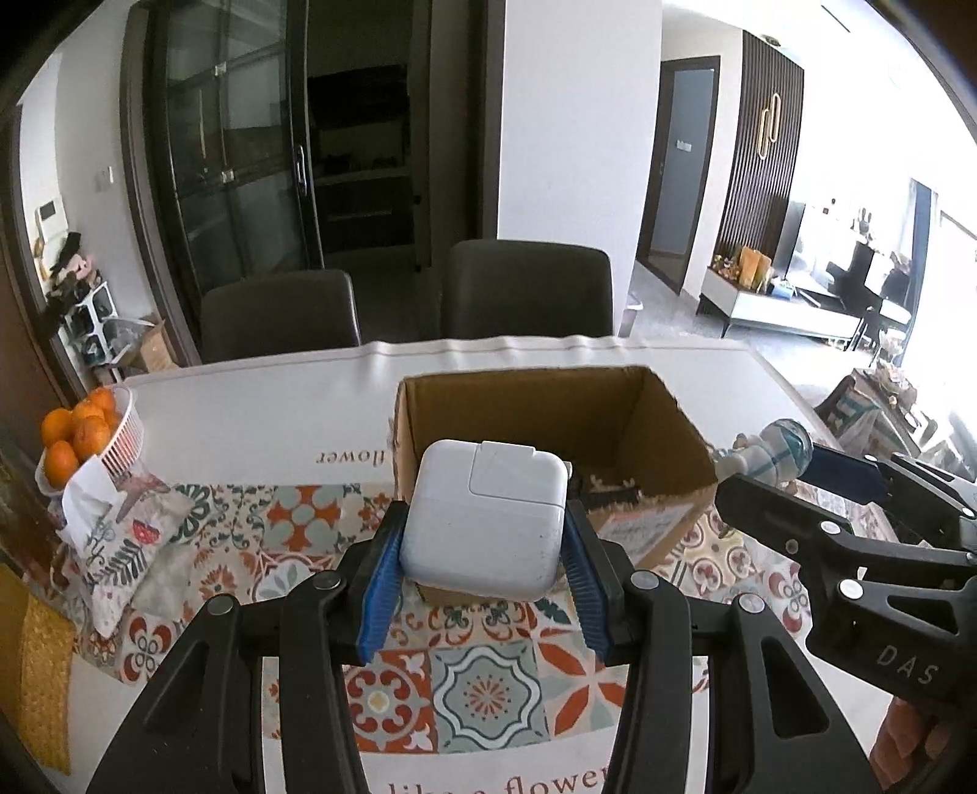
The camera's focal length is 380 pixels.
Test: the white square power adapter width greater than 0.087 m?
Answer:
Nope.
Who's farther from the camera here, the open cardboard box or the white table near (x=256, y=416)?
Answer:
The white table is more distant.
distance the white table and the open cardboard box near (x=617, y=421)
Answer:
It's about 0.499 m.
